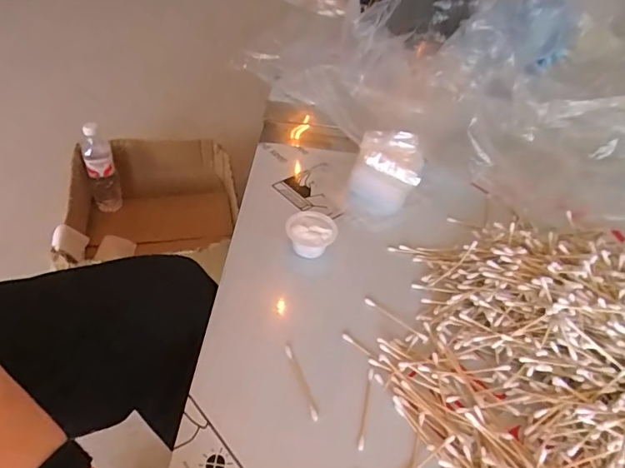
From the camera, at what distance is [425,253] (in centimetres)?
51.8

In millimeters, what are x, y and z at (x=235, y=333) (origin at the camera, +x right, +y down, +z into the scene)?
(-69, 89, 420)

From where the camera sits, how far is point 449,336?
442mm

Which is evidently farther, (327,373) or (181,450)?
(327,373)

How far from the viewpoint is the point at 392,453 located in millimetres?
361

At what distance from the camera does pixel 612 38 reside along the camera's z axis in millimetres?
736

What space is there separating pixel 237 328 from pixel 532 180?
43.4 cm

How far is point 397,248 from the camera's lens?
0.522m

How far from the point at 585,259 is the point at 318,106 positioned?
487 mm

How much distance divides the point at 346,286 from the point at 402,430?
0.156m

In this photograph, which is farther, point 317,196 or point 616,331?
point 317,196

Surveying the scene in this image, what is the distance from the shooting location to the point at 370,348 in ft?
1.396

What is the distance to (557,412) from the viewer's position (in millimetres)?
381

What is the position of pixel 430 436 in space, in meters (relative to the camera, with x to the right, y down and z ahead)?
(0.093, 0.160, 0.370)

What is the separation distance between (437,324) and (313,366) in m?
0.126

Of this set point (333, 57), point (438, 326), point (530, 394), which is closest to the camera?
point (530, 394)

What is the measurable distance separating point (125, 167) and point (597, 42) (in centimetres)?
107.1

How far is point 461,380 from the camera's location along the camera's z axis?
409 mm

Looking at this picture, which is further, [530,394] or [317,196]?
[317,196]

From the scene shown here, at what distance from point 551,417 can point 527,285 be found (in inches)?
4.34

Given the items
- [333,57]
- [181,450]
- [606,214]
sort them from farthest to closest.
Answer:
[333,57] → [606,214] → [181,450]

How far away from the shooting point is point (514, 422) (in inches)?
15.34

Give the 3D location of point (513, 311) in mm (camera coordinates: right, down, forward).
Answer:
(184, 71, 429)
